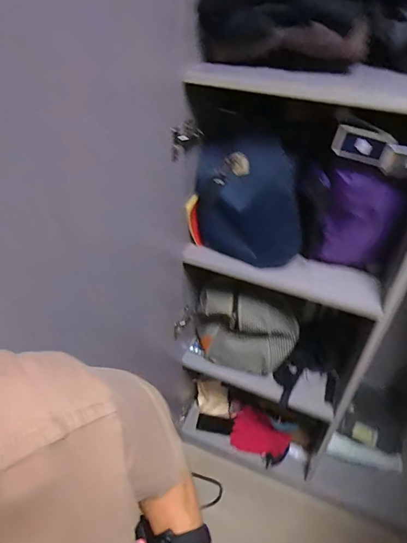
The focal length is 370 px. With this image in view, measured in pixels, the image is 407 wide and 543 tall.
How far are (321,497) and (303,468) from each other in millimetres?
99

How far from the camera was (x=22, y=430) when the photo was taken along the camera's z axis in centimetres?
18.4

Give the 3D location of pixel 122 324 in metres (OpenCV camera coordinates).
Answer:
(-0.214, 0.140, 0.987)

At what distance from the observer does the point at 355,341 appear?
106.8 centimetres

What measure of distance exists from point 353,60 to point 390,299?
18.14 inches

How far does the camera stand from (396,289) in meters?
0.75

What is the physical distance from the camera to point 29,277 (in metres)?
0.70

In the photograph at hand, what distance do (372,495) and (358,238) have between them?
1014 mm

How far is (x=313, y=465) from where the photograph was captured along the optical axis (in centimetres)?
126.7

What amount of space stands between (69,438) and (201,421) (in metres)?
1.30

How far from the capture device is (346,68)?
67.9 centimetres

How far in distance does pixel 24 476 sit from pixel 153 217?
1.905 ft

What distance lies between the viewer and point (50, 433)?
192 mm

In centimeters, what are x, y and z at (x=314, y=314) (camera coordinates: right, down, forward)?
(32.7, 12.8, 110.1)

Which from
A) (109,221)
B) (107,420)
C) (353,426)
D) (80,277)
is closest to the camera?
(107,420)

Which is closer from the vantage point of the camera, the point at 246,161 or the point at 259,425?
the point at 246,161

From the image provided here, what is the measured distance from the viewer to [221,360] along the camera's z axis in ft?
3.67

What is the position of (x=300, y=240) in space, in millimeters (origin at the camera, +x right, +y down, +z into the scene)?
(228, -74, 879)

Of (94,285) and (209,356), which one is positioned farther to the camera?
(209,356)

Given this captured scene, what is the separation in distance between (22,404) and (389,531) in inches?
59.12

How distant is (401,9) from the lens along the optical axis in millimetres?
641

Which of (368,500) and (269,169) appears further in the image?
(368,500)

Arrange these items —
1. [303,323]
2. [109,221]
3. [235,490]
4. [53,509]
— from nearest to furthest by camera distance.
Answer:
[53,509]
[109,221]
[303,323]
[235,490]
